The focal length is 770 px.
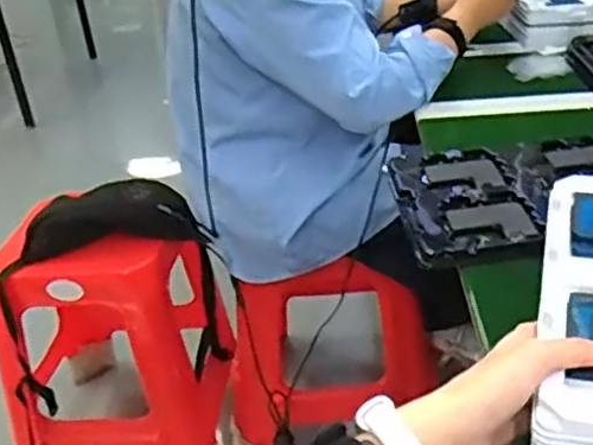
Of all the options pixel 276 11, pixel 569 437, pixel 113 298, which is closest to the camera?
pixel 569 437

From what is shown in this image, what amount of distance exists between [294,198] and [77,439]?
2.056 feet

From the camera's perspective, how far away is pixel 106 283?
128.3cm

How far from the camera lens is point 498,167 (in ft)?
2.743

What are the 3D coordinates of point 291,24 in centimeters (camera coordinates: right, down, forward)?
(-0.7, -26.2, 100.9)

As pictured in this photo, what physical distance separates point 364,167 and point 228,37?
287 mm

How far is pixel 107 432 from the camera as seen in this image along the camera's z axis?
4.588 ft

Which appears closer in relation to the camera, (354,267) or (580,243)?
(580,243)

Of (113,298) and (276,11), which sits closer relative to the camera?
(276,11)

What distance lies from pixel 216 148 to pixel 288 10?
26.1 centimetres

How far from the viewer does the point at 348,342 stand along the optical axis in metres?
1.761

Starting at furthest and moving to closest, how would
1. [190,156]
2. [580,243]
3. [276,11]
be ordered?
[190,156] → [276,11] → [580,243]

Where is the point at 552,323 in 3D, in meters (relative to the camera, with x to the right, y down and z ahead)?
(0.164, 0.065, 0.482)

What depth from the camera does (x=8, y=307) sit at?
1.293 metres

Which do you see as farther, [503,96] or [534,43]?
[534,43]

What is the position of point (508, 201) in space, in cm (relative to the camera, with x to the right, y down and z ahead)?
(21.9, -2.2, 77.7)

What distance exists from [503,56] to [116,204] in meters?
0.701

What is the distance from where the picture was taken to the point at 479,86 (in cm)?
116.9

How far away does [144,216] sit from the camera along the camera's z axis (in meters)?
1.359

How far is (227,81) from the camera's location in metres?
1.129

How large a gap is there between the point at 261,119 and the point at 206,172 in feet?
0.381

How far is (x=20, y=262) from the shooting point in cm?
127.7

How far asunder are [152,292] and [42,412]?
0.310 metres
